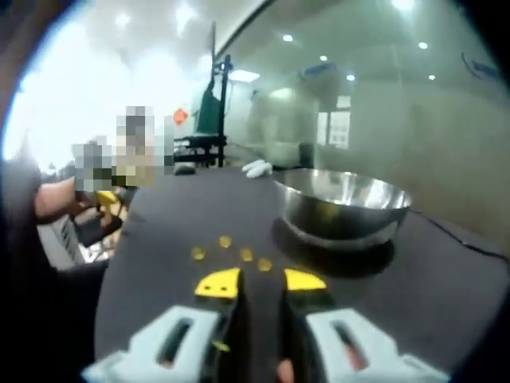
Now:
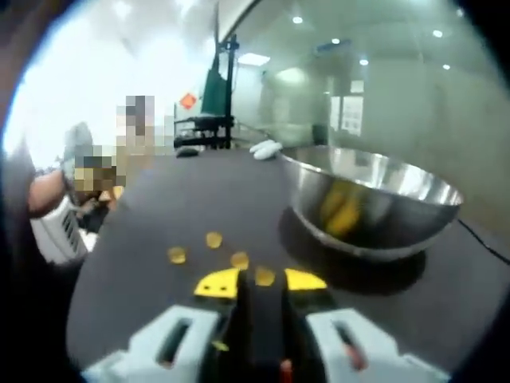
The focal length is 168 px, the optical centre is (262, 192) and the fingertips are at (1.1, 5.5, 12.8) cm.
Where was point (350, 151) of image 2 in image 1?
[325, 172]
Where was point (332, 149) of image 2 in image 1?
[311, 172]
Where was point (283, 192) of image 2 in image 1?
[273, 206]
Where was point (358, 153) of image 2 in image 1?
[332, 173]
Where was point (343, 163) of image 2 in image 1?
[320, 183]
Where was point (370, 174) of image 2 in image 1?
[341, 191]
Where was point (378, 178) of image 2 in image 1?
[347, 194]
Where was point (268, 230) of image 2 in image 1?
[264, 235]
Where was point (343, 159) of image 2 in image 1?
[320, 179]
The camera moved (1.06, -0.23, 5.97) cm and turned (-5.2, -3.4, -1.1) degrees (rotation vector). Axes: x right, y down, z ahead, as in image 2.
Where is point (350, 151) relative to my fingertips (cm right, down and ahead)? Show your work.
Same point in image 1: (325, 172)
Lens distortion: large, but it has little effect on this depth
Without the rotation = (325, 172) rotated by (5.2, 3.4, 1.1) degrees = (338, 157)
Parallax in x = 338 − 350 = -12 px
Pixels from centre = 338 − 262 = 76 px
Depth = (focal length × move right − pixels from centre × move ahead) ÷ parallax = (168 × 1.06 − 76 × 5.97) ÷ (-12) = (178.08 − 453.72) ÷ (-12) = -275.64 ÷ (-12) = 23.0 cm
Right of the camera ≈ 13.7 cm
Down from the camera ≈ -6.5 cm
Offset = (right, down, depth) − fingertips = (13.7, -6.5, 23.0) − (1.1, 5.5, 12.8) = (12.6, -12.0, 10.2) cm
Between the fingers? no
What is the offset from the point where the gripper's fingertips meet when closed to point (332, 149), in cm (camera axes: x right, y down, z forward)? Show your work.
Same point in image 1: (311, 172)
Lens distortion: small
Without the rotation = (311, 172) rotated by (5.2, 3.4, 1.1) degrees = (323, 157)
Parallax in x = 323 − 332 = -9 px, too small to triangulate
Depth ≈ 22.4 cm
Right of the camera ≈ 10.3 cm
Down from the camera ≈ -6.3 cm
Offset = (right, down, depth) − fingertips = (10.3, -6.3, 22.4) − (1.1, 5.5, 12.8) = (9.2, -11.8, 9.6) cm
Between the fingers? no
